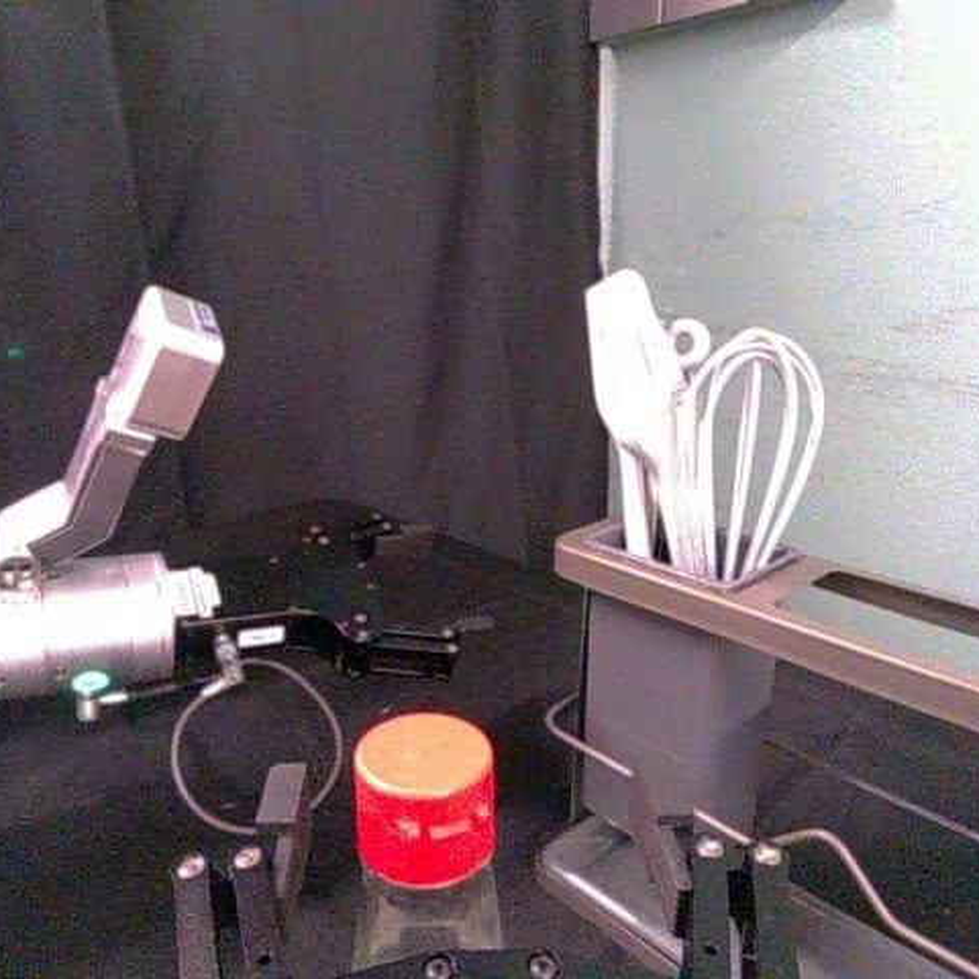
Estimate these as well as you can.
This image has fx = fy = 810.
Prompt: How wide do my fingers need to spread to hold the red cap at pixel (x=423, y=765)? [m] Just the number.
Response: 0.028

